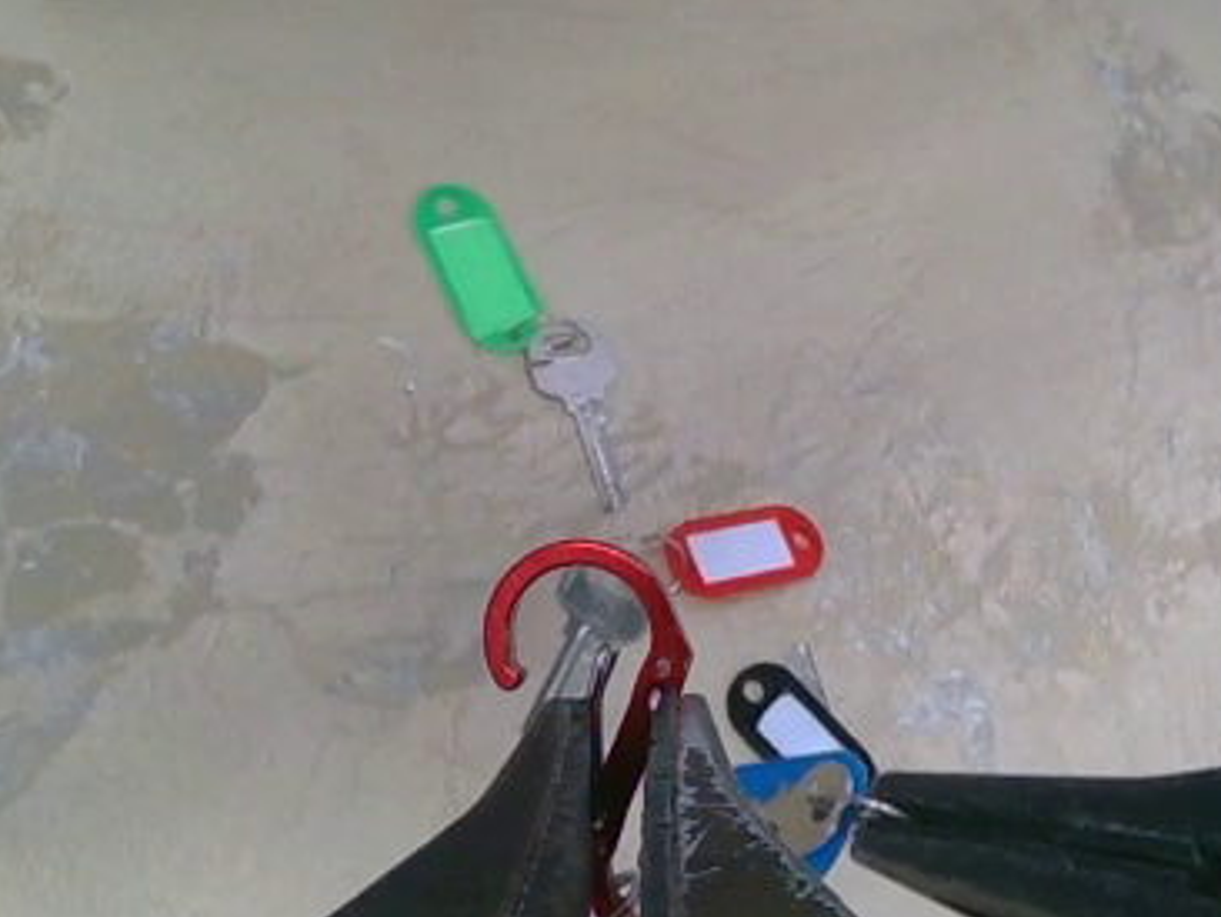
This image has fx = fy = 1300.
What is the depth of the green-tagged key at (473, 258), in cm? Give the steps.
True size ~ 4.8 cm
Edges: (438, 188), (519, 349)
Size in pixels = sqrt((519 - 438)**2 + (349 - 188)**2) = 180 px
Distance = focal length * true size / size in pixels = 1300 * 4.8 / 180 = 34.7 cm
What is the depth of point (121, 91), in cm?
31.2
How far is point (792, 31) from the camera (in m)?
0.412
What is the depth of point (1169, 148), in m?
0.480
